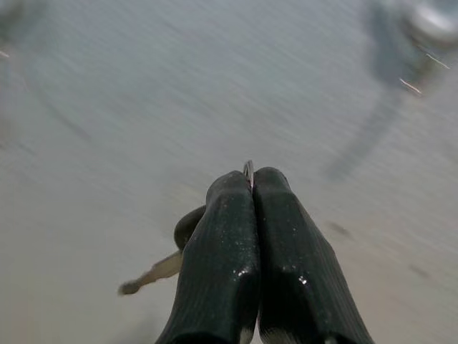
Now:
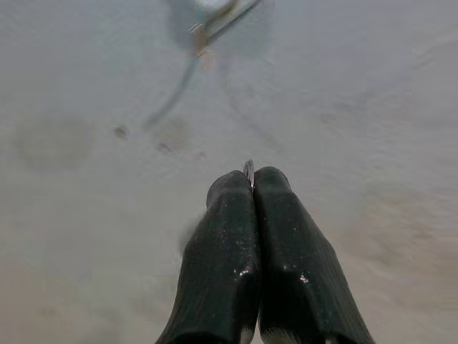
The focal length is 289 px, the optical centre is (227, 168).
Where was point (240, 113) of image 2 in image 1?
[126, 143]
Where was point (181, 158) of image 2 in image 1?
[91, 176]
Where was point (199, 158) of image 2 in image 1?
[103, 176]
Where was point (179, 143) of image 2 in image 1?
[88, 165]
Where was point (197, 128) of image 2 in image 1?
[99, 154]
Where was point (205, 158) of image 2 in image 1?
[106, 176]
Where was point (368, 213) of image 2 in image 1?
hidden
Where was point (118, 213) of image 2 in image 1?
[50, 220]
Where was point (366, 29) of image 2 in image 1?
[192, 89]
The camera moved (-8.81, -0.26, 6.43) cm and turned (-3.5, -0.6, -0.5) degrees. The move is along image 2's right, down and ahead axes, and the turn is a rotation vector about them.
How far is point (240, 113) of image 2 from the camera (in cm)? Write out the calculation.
Same point in image 1: (126, 143)
Lens distortion: small
Without the rotation = (126, 143) rotated by (3.5, 0.6, 0.5) degrees = (129, 124)
Shift in x = 129 - 240 = -111 px
Pixels from centre = 129 - 227 = -98 px
Depth = (focal length × move right - pixels from centre × move ahead) / shift = (289 × (-8.81) - (-98) × 6.43) / (-111) = (-2546.09 - (-630.14)) / (-111) = -1915.95 / (-111) = 17.3 cm
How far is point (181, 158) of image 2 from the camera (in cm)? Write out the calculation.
Same point in image 1: (91, 176)
Lens distortion: small
Without the rotation = (91, 176) rotated by (3.5, 0.6, 0.5) degrees = (95, 157)
Shift in x = 95 - 181 = -86 px
Pixels from centre = 95 - 227 = -132 px
Depth = (focal length × move right - pixels from centre × move ahead) / shift = (289 × (-8.81) - (-132) × 6.43) / (-86) = (-2546.09 - (-848.76)) / (-86) = -1697.33 / (-86) = 19.7 cm
